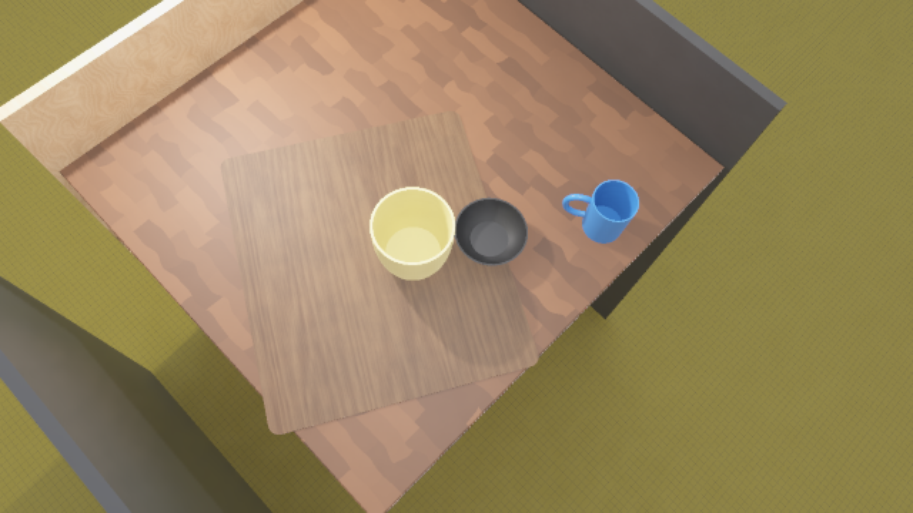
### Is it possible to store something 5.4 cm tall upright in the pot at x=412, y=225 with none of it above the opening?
Yes.

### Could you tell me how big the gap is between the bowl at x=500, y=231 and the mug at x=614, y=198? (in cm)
About 6.5 cm.

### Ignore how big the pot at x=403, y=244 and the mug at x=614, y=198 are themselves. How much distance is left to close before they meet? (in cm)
About 18.8 cm.

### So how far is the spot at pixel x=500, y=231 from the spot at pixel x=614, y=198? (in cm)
About 19.2 cm.

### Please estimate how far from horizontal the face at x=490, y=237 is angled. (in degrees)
About 0 degrees.

